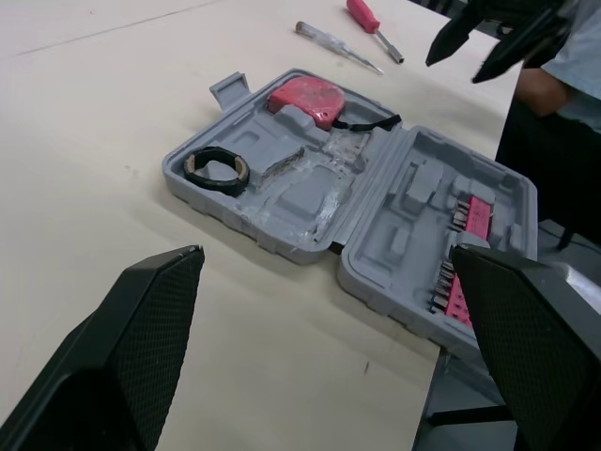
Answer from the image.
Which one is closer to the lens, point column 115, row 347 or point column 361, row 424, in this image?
Point column 115, row 347
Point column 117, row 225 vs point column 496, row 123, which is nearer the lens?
Point column 117, row 225
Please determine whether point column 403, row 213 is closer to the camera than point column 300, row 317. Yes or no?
No
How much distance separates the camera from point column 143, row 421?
0.067 metres
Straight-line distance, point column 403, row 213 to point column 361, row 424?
0.145 metres
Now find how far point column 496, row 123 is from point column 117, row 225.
0.415 metres
